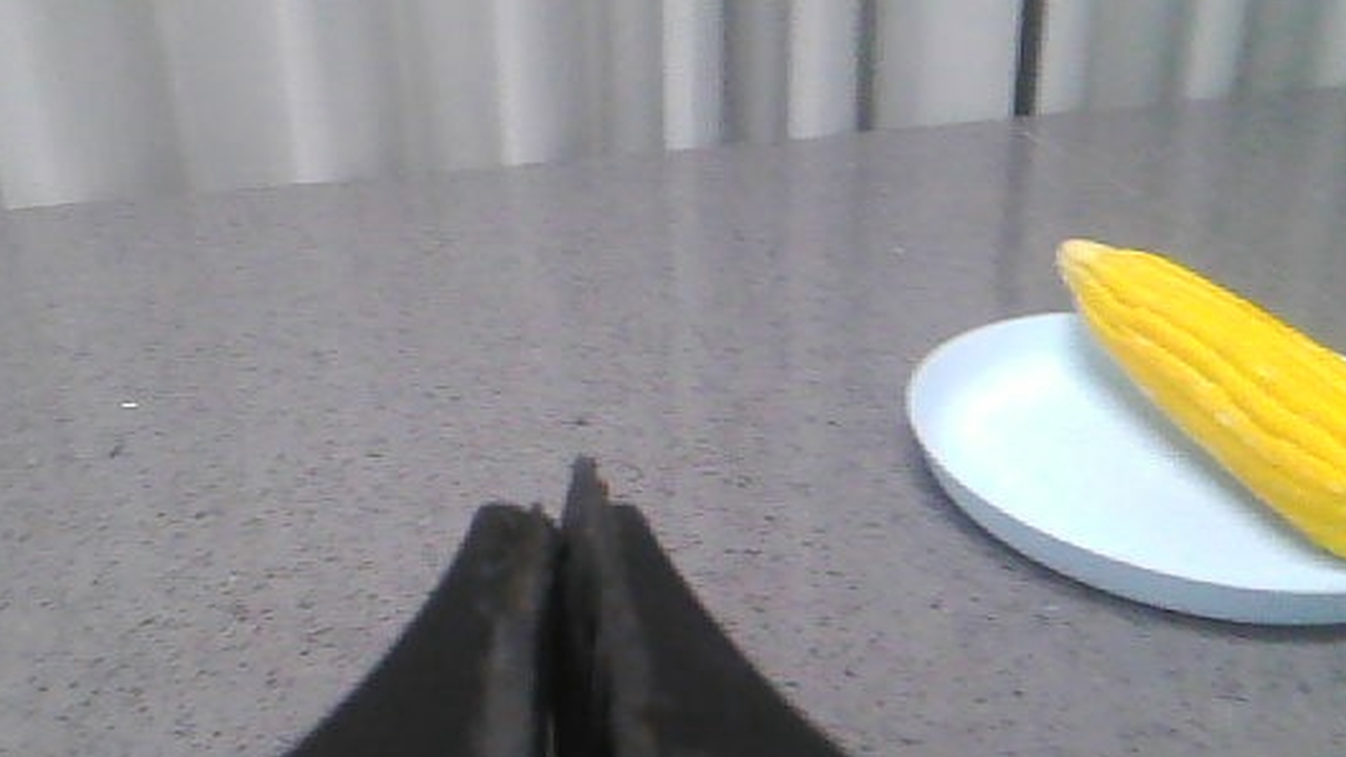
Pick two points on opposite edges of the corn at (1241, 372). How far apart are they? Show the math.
True size: about 5.1 cm
Endpoints: (1191, 435), (1282, 322)
Size in pixels = sqrt((1282 - 1191)^2 + (435 - 322)^2) = 145 px
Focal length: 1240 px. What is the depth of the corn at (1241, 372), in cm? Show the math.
Depth = focal length * true size / size in pixels = 1240 * 5.1 / 145 = 43.6 cm
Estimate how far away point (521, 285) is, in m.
0.619
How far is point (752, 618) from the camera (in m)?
0.375
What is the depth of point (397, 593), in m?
0.395
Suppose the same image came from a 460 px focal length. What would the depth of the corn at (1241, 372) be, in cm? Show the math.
Depth = focal length * true size / size in pixels = 460 * 5.1 / 145 = 16.2 cm
